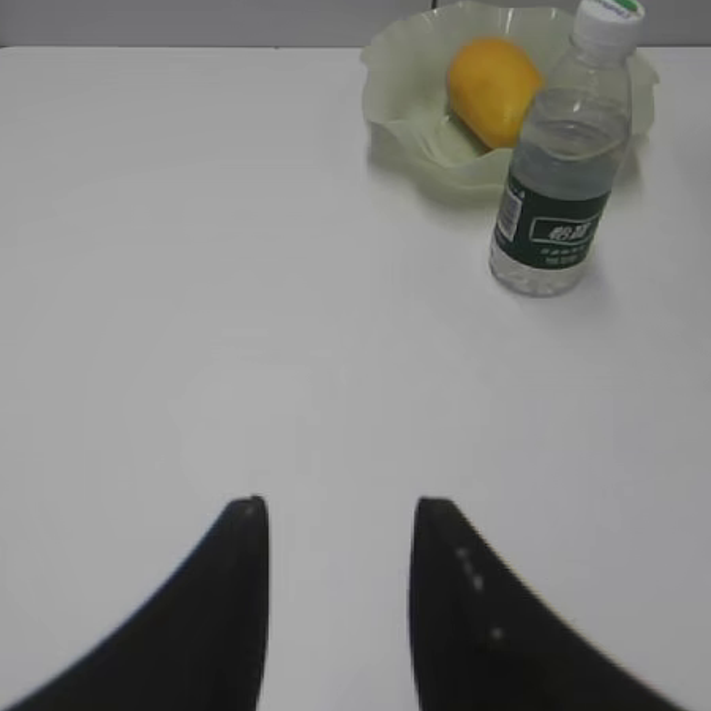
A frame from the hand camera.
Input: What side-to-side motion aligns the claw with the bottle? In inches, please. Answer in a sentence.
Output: It comes to 4.9 inches right.
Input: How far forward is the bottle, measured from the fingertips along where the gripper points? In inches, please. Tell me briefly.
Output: Something like 12.3 inches.
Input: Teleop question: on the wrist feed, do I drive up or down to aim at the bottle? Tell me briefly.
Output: Needs to go up.
